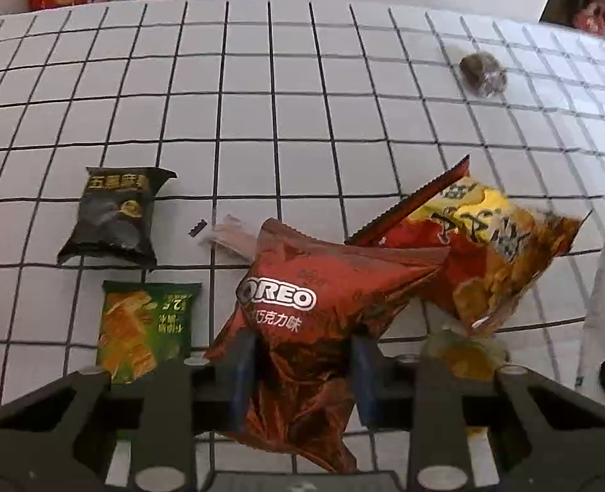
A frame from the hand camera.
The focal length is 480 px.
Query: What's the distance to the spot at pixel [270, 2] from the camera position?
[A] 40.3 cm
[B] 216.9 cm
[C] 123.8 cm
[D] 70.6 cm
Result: A
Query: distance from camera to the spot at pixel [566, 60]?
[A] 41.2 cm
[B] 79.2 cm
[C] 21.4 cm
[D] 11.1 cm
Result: A
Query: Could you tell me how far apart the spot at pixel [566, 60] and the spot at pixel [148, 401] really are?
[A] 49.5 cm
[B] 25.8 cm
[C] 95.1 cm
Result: A
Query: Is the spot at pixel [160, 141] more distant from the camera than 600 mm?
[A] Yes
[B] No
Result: B
